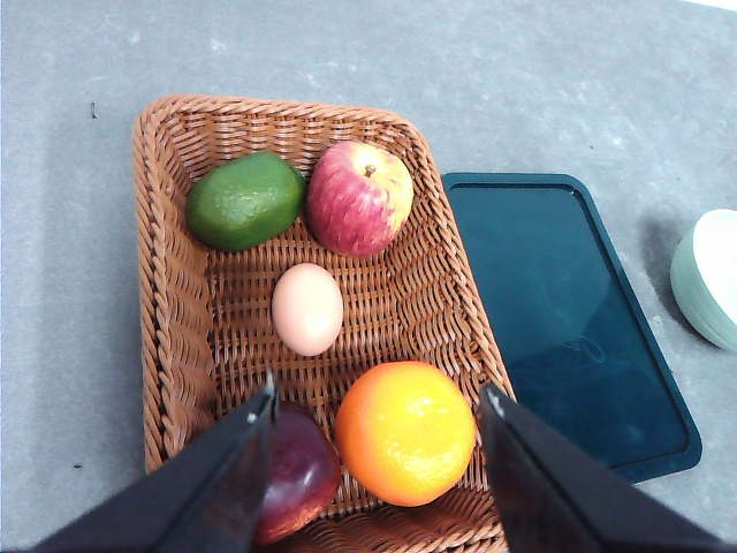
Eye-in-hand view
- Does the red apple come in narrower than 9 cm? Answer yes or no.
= yes
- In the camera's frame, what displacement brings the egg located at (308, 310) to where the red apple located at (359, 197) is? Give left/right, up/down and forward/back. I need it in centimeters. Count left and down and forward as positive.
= [-3, -7, +1]
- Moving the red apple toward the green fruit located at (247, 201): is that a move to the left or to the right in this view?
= left
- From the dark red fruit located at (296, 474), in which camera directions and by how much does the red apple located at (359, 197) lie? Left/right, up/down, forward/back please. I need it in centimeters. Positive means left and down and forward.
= [-3, -14, +8]
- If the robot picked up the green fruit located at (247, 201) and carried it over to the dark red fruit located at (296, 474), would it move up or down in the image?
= down
